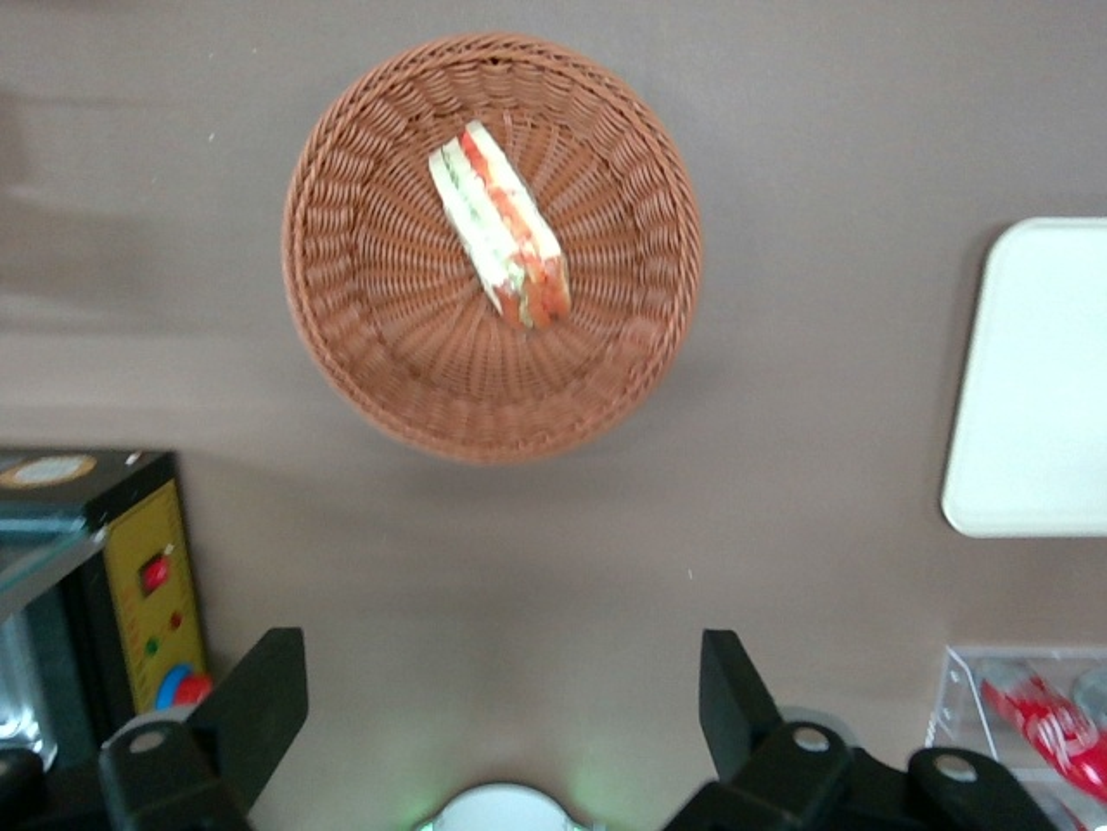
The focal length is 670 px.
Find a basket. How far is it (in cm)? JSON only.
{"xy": [398, 324], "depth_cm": 52.3}
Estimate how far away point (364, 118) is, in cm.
44.8
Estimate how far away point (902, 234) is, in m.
0.518
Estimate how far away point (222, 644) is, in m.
0.621
